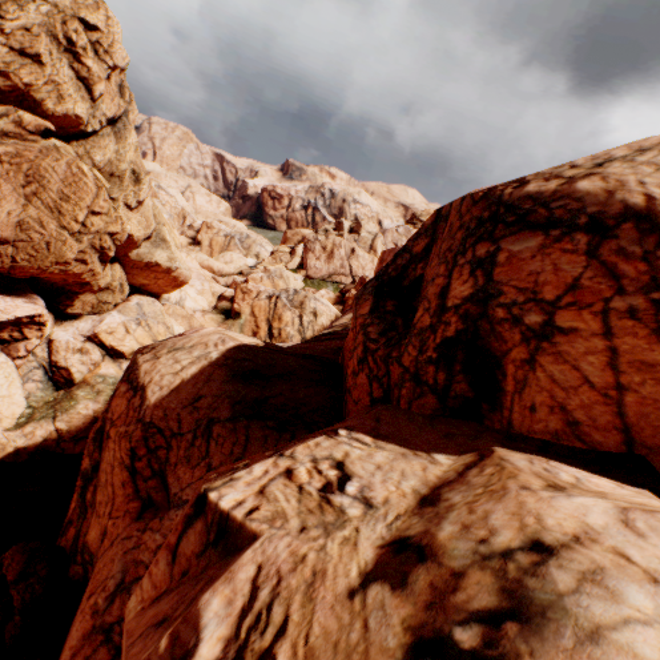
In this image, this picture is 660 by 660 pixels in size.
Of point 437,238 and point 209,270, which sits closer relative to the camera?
point 437,238

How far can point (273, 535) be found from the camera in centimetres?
575

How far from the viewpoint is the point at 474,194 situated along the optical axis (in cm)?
1062

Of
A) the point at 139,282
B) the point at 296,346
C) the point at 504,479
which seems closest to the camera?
the point at 504,479

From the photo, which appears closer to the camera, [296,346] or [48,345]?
[296,346]

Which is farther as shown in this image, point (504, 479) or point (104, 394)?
point (104, 394)

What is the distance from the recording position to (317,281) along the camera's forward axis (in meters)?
58.7

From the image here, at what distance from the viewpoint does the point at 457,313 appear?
31.3 ft

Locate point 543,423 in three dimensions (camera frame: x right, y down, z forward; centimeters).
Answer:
(395, 175, 796)

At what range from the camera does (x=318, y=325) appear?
4697 centimetres

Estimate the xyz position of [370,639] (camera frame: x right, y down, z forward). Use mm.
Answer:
(402, 3111, 4177)

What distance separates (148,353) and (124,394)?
2.14 meters

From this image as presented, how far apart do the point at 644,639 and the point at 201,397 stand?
13.5 metres

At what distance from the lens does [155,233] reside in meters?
36.7

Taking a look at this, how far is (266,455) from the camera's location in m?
8.92

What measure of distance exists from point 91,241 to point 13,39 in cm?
1259

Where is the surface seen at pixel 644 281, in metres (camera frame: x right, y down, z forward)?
(5.15, -0.78, 7.17)

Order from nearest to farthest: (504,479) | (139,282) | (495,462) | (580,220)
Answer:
1. (504,479)
2. (495,462)
3. (580,220)
4. (139,282)

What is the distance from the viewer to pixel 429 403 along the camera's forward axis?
31.6 ft

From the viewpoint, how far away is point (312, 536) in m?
5.75

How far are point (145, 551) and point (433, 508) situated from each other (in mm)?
9643

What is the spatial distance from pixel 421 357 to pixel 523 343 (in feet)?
7.93

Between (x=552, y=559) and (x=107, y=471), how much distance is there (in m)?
16.3
